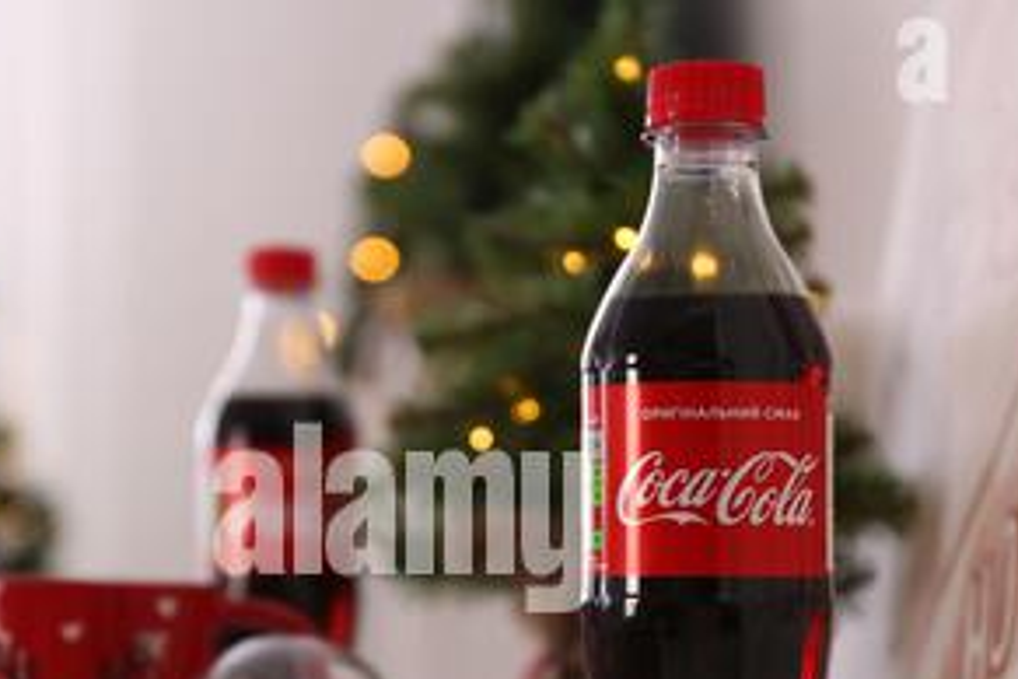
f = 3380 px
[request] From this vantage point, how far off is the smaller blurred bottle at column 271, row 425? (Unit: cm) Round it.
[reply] 127
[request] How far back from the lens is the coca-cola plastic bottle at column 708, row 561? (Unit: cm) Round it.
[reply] 89
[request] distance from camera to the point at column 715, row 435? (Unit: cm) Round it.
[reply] 88
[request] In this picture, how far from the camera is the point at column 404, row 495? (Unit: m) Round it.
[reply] 1.19
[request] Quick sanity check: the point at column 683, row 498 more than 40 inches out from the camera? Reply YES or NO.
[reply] NO
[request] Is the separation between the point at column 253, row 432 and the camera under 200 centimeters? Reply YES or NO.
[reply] YES
